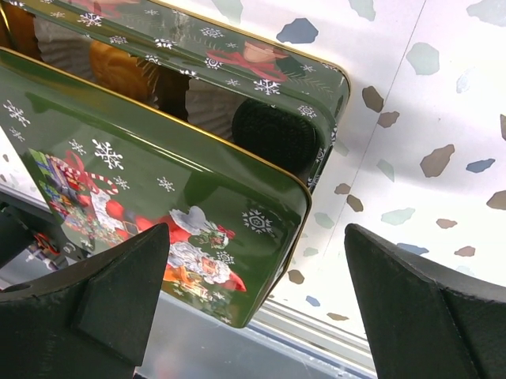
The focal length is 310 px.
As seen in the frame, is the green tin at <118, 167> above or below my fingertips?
above

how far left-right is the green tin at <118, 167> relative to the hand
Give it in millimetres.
64 left

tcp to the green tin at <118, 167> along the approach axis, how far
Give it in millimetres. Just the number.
20

